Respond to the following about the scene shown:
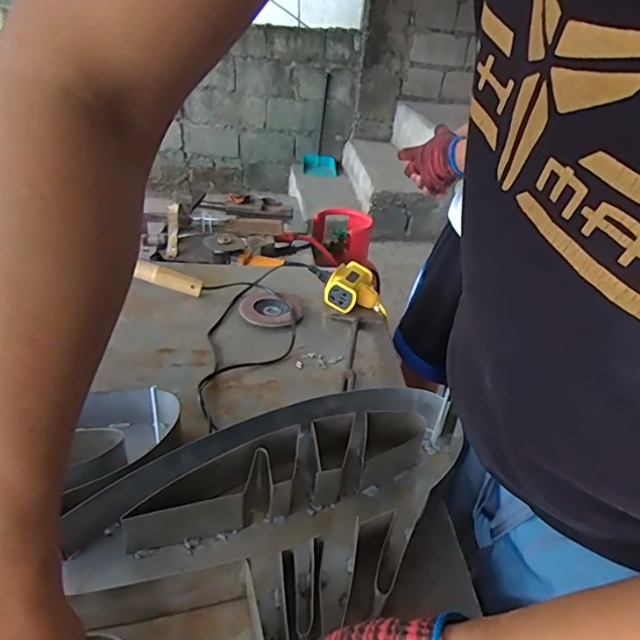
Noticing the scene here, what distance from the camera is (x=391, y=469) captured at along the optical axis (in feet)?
1.717

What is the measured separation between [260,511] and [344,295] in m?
0.386

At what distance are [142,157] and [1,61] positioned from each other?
0.072 meters

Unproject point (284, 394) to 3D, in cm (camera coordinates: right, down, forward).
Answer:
(-4.3, 9.0, 60.4)

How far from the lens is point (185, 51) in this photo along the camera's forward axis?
0.754 feet

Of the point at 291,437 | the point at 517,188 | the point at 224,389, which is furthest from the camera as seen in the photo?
the point at 224,389

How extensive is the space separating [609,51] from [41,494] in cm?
26.6

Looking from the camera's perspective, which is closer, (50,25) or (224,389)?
(50,25)

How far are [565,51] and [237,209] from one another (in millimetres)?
1545

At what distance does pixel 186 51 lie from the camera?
0.230 m

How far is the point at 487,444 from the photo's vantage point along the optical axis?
11.75 inches

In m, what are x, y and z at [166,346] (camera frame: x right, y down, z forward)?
(-0.208, 0.036, 0.674)

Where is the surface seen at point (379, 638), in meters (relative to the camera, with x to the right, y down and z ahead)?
(0.029, 0.158, 0.247)

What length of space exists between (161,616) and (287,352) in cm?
35.8

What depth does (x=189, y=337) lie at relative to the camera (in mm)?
698

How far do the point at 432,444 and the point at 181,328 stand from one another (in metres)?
0.381

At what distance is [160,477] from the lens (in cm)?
45.7

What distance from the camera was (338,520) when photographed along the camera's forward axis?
0.477 m

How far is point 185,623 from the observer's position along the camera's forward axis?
0.386 metres

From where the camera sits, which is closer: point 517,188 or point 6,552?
point 517,188

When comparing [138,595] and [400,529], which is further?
[400,529]

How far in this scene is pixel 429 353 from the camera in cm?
107.3

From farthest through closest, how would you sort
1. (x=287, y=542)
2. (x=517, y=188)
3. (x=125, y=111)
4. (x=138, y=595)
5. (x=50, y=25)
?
(x=287, y=542)
(x=138, y=595)
(x=125, y=111)
(x=50, y=25)
(x=517, y=188)
